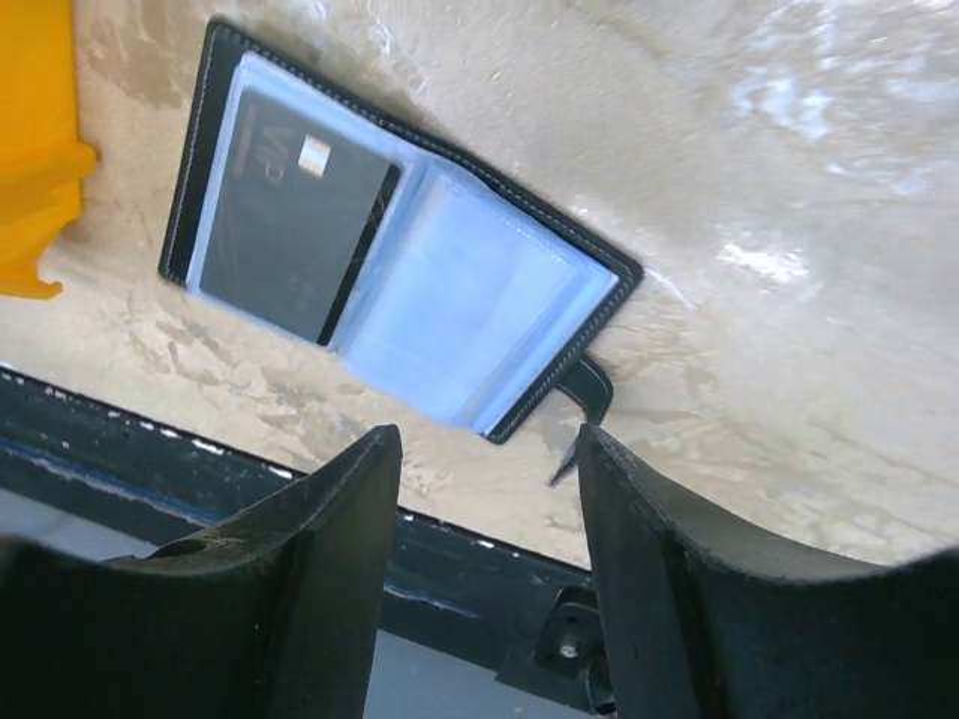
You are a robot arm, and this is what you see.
Tell me the x, y, z offset in m from the gripper's fingertips to the dark card, along camera axes x forward, y left, z up.
(0.055, 0.064, 0.079)
